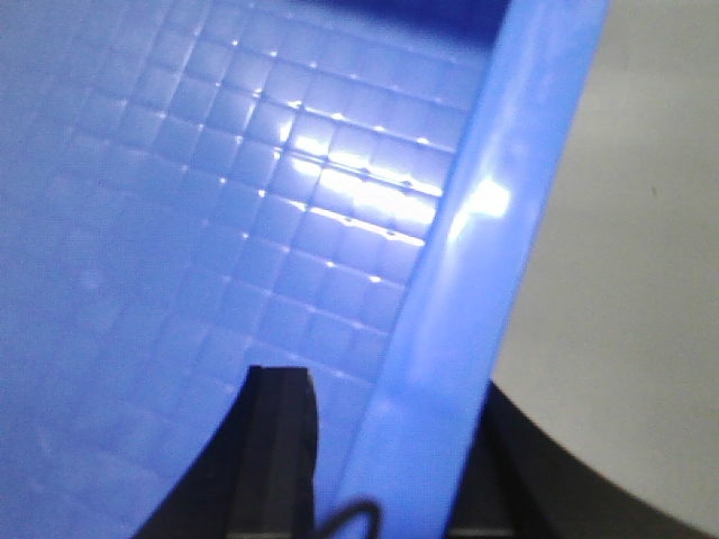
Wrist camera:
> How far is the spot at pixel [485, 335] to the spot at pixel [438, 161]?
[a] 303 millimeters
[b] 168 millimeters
b
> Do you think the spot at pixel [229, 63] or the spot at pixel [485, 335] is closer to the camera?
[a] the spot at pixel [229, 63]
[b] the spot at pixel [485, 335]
b
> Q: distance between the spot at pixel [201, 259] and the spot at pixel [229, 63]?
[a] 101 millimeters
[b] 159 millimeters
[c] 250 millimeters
a
